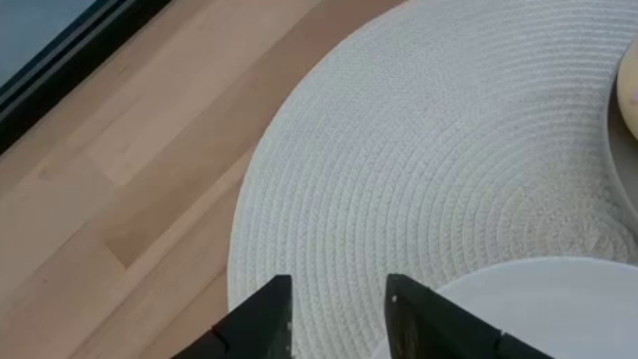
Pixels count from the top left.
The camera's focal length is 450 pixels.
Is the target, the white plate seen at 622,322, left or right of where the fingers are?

right

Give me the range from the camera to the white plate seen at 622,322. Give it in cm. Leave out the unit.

20

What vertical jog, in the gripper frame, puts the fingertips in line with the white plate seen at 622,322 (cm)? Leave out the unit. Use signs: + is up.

-6

